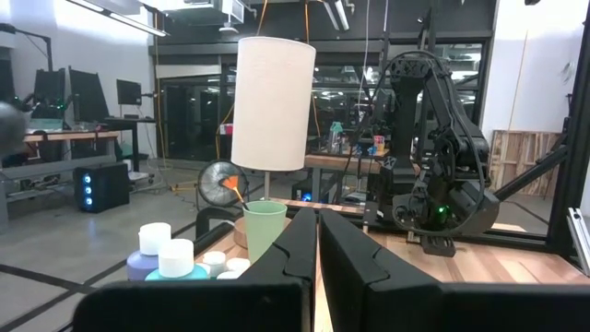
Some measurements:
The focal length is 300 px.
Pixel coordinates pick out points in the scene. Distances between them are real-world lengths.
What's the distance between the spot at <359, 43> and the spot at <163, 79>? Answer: 320 cm
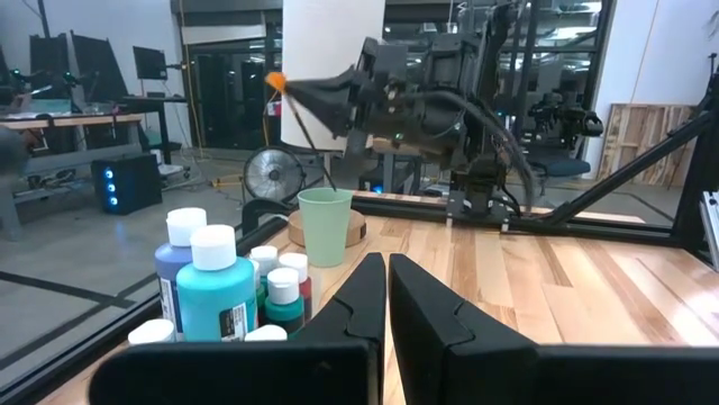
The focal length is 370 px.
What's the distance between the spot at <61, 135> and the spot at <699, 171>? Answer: 390 cm
